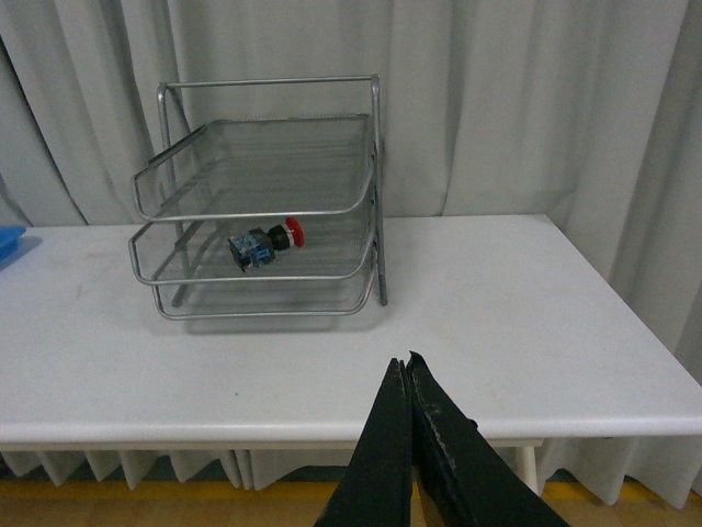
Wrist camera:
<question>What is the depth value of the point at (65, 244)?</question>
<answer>About 0.751 m.</answer>
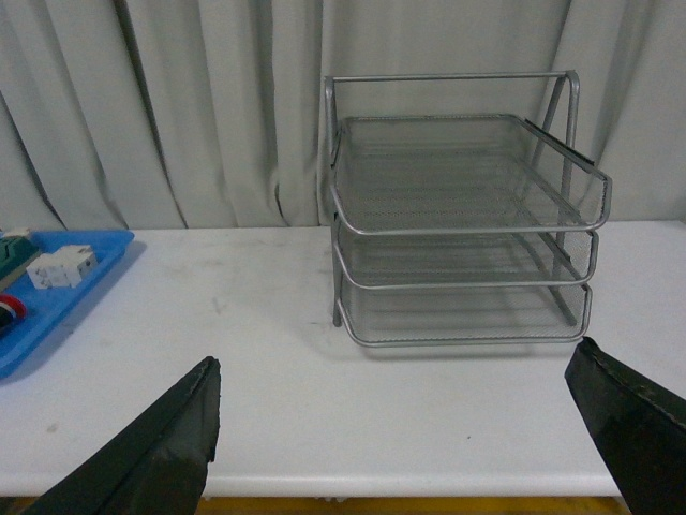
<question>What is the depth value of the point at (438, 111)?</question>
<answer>About 0.657 m.</answer>
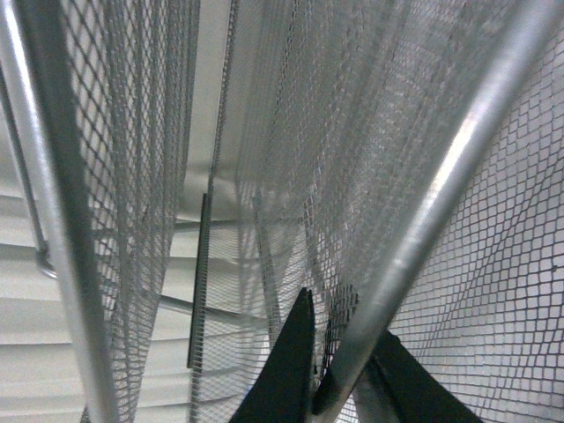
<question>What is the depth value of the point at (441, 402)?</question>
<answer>About 0.061 m.</answer>
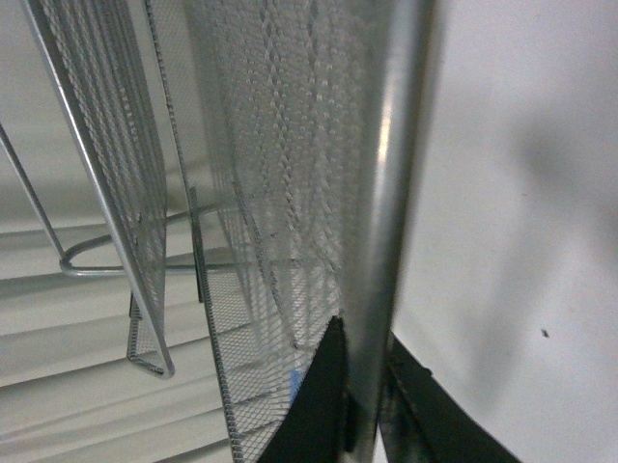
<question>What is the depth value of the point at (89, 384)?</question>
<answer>About 0.606 m.</answer>
